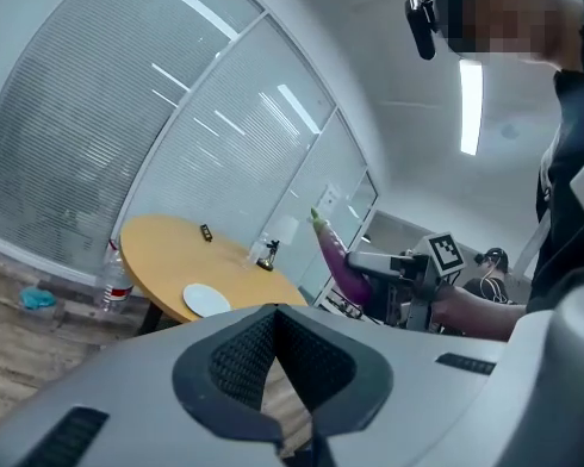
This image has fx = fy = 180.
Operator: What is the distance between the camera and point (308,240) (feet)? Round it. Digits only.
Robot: 7
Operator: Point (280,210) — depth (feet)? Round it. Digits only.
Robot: 6
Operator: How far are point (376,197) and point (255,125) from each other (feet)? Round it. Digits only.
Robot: 8
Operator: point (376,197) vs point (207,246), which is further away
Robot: point (376,197)
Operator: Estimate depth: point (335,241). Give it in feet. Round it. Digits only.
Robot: 1
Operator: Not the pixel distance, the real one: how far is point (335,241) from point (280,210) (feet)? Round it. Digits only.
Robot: 5
